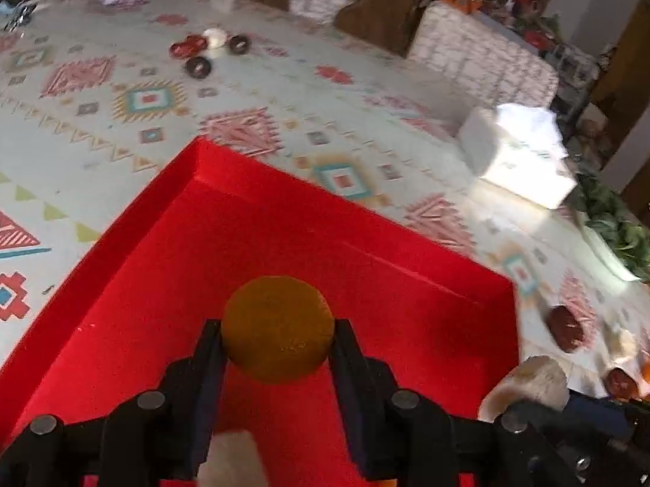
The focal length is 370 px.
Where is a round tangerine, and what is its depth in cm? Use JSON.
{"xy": [277, 336], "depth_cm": 10.5}
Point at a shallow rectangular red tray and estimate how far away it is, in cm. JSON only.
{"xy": [340, 214], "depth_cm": 22.6}
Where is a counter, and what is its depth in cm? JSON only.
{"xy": [53, 142], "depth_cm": 23.9}
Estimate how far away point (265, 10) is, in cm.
57.1
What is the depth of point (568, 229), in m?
0.369
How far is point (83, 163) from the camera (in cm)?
23.3
